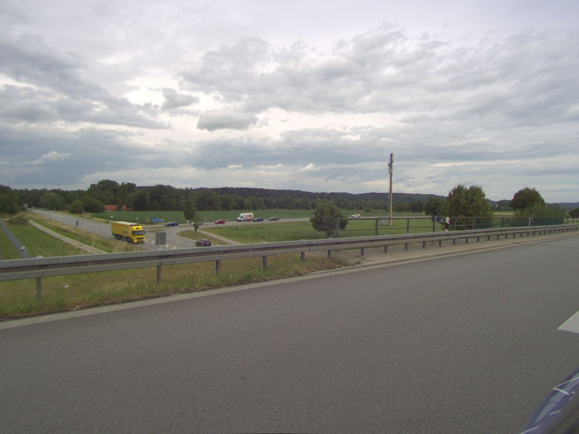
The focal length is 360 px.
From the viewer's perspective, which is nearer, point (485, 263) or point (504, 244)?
point (485, 263)

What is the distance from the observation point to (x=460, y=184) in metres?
65.4

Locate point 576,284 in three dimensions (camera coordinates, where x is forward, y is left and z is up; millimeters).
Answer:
(7983, -6175, -1404)

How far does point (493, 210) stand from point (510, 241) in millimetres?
49931

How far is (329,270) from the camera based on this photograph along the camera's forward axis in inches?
365

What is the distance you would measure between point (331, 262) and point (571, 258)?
8.98 meters

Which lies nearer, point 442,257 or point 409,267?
point 409,267

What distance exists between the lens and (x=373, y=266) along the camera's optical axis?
1013 cm

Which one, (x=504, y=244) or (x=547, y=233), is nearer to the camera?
(x=504, y=244)

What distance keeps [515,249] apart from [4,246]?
289ft

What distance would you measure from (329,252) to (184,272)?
4965mm

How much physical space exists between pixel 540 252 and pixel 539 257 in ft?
5.97

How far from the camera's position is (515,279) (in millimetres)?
8480

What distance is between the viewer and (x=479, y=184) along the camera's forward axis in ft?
205

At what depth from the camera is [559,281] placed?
8299 mm

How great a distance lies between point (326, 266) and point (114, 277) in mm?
5236

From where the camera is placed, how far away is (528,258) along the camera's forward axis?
12463mm

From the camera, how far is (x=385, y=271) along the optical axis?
370 inches

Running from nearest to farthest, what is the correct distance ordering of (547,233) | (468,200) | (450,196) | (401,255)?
(401,255) → (547,233) → (468,200) → (450,196)

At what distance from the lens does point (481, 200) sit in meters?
60.4

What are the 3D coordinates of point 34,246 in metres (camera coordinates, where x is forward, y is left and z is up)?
(72.48, 52.66, -5.95)

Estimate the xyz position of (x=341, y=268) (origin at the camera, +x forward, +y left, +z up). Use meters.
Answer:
(9.50, -1.36, -1.31)

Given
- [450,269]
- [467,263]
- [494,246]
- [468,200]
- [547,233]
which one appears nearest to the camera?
[450,269]
